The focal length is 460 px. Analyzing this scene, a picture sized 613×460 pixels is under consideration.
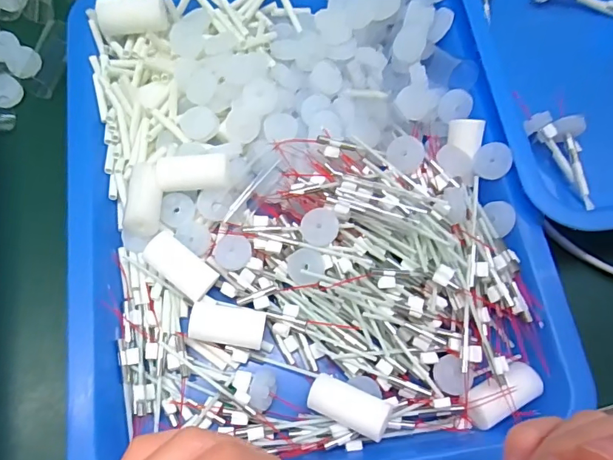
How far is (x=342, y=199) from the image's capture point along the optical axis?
266 millimetres

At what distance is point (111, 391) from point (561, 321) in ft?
0.79

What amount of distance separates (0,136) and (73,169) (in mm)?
78

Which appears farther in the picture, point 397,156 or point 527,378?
point 397,156

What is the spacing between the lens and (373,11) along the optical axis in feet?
1.05

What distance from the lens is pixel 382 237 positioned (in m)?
0.27

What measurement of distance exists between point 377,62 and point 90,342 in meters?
0.24

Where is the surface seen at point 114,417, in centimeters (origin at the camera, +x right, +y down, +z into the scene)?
(-9.9, 9.6, 22.4)

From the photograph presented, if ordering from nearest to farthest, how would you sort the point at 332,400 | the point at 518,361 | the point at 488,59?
1. the point at 332,400
2. the point at 518,361
3. the point at 488,59

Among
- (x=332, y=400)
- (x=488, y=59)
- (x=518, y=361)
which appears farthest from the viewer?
(x=488, y=59)

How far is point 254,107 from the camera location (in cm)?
28.5

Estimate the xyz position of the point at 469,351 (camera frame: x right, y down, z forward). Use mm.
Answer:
(86, 65, 244)

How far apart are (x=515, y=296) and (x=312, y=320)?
4.36 inches

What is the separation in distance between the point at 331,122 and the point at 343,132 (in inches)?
0.43

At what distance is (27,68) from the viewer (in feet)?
1.03

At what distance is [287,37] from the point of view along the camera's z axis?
321 mm

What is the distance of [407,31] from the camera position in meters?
0.32

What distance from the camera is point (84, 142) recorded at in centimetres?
27.1

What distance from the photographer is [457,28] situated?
1.064 feet

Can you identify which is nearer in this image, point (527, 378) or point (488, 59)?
point (527, 378)

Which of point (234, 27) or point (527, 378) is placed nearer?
point (527, 378)

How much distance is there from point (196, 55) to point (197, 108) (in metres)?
0.04

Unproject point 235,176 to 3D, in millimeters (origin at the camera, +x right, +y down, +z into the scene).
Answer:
(-44, -32, 285)
